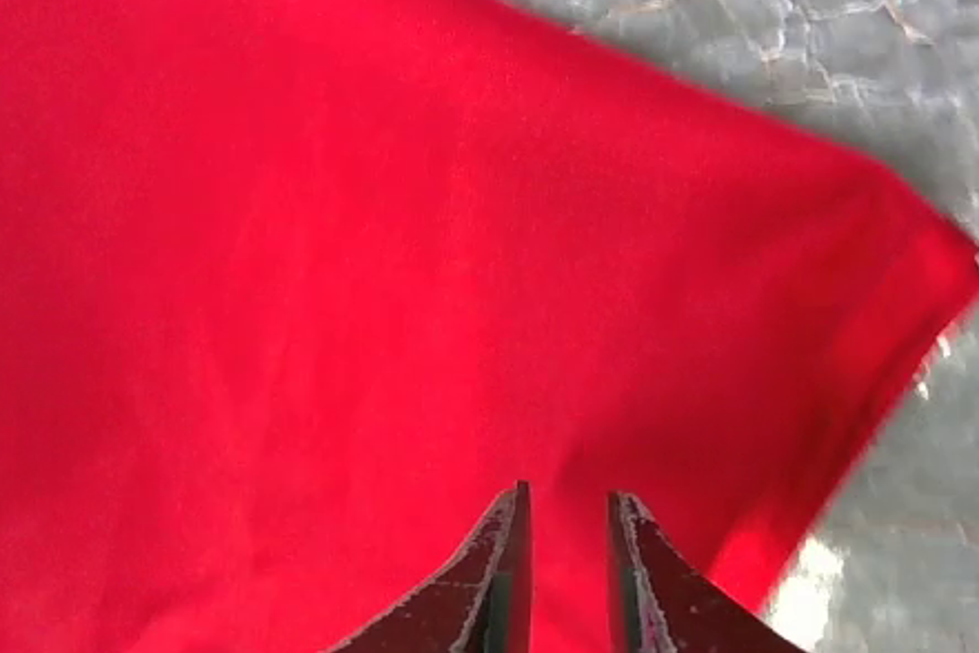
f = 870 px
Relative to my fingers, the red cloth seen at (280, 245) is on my left.
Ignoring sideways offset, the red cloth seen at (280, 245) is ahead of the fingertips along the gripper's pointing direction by 0.050 m.
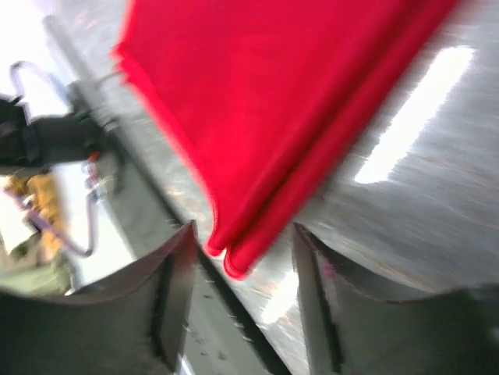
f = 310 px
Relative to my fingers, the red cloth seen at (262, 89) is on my right.
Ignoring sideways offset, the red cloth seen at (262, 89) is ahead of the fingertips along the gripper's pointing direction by 0.071 m.
